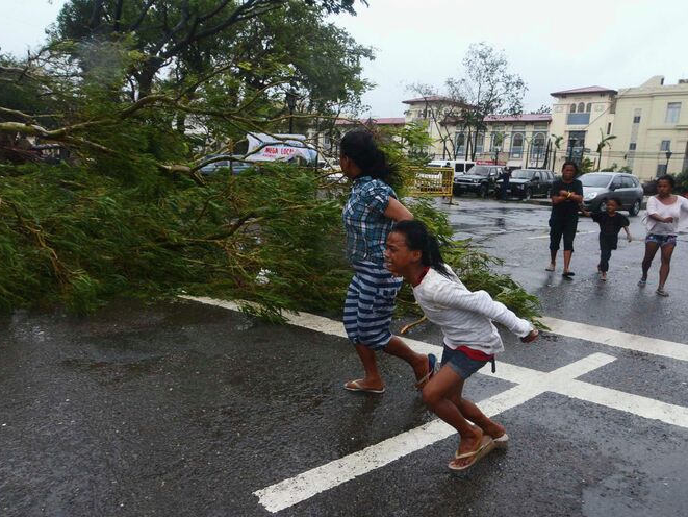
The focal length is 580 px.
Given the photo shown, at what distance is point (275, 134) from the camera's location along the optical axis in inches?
282

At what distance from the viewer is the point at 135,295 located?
604cm

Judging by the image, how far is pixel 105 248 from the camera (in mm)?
5972

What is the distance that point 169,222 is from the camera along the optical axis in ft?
20.5

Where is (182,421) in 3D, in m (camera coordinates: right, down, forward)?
(-0.97, 0.98, 3.49)

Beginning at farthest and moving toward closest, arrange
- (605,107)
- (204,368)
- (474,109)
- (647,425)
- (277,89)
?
(605,107) > (474,109) > (277,89) > (204,368) > (647,425)

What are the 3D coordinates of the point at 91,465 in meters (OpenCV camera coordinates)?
(-1.30, 1.06, 2.96)

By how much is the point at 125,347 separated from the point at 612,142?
71602 mm

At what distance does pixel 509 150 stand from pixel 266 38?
187ft

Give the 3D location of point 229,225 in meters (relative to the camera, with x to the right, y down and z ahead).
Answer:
(-1.22, -0.35, 6.17)

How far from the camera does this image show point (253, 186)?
20.4ft

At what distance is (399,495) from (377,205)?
164cm

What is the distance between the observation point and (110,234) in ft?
19.4

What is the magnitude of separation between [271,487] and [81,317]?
11.1ft

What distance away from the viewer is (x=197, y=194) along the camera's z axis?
642cm

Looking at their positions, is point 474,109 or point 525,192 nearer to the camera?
point 525,192

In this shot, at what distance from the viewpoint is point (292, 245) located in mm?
5910

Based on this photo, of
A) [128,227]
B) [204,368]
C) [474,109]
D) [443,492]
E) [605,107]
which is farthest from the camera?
[605,107]

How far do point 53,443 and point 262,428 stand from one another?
115cm

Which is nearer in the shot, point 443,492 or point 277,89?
point 443,492

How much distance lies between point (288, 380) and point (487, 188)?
27.5m

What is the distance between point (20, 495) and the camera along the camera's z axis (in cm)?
269
